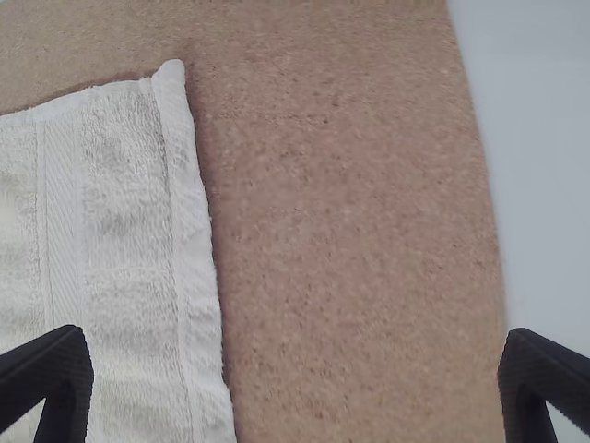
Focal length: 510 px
How far does the surface at column 36, row 235 lie from the point of view of this shot?
[a] 77.1 cm
[b] 40.4 cm
[c] 21.1 cm
[d] 11.1 cm

[c] 21.1 cm

Can you tell if the surface at column 423, row 426 is more than 10 cm away from the camera?
[a] Yes
[b] No

[a] Yes

Camera distance of the surface at column 305, row 78?
[a] 12.0 cm
[b] 20.2 cm
[c] 7.2 cm
[d] 4.3 cm

[b] 20.2 cm

How far is the surface at column 305, row 78 away from the surface at column 36, row 235?
[a] 6.5 cm
[b] 9.7 cm
[c] 14.4 cm
[d] 4.4 cm

[c] 14.4 cm

Distance of the surface at column 47, row 280 from the lens?
[a] 10.9 cm
[b] 5.7 cm
[c] 20.8 cm
[d] 3.0 cm

[c] 20.8 cm

how far apart the surface at column 423, row 426 and the surface at column 168, row 254
[a] 12.5 cm
[b] 25.8 cm
[c] 3.0 cm
[d] 6.1 cm

[a] 12.5 cm

How far does the camera sit from the surface at column 459, row 156?
[a] 30.0 cm
[b] 19.3 cm

[b] 19.3 cm

